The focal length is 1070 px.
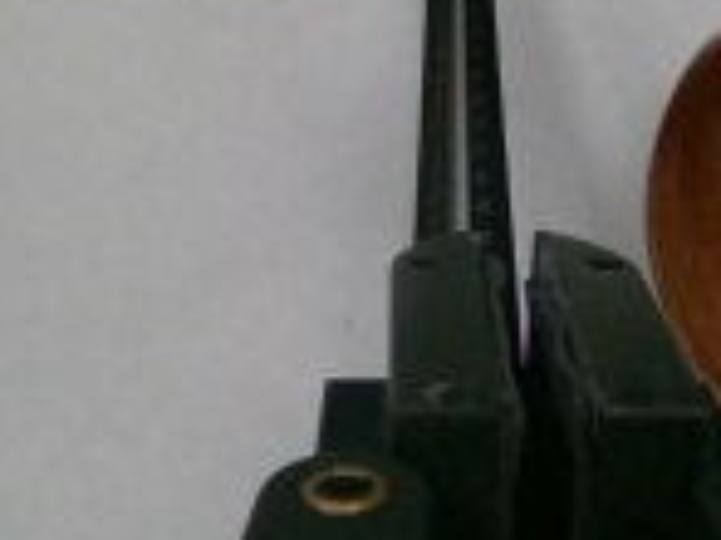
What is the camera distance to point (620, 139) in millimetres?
166

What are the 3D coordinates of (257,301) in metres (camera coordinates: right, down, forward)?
(-0.015, 0.005, 0.159)

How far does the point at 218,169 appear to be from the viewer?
0.563ft

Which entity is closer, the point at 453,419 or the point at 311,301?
the point at 453,419

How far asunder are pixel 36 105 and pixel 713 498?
0.472 feet

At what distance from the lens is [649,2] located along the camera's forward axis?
179 mm

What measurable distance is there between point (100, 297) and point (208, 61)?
4.7 centimetres

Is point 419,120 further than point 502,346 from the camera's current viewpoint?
Yes

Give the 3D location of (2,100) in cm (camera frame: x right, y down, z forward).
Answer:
(-6.1, -2.9, 18.3)

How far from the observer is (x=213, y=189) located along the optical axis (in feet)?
0.56

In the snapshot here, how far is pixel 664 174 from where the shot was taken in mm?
148

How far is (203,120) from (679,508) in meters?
0.12

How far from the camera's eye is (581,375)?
0.08 meters

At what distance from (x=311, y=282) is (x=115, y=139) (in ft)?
0.14

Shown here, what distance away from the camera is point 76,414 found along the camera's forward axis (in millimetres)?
153

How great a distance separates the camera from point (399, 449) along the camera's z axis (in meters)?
0.07

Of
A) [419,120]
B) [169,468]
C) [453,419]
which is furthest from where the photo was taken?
[419,120]

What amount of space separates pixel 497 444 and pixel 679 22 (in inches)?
4.87

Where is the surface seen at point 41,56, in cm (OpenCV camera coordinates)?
(-5.6, -3.7, 18.7)

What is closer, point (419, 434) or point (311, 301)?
point (419, 434)

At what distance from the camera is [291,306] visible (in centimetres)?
15.8

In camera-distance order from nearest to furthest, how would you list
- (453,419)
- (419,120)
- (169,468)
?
1. (453,419)
2. (169,468)
3. (419,120)

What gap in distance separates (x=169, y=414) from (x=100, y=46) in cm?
7.2
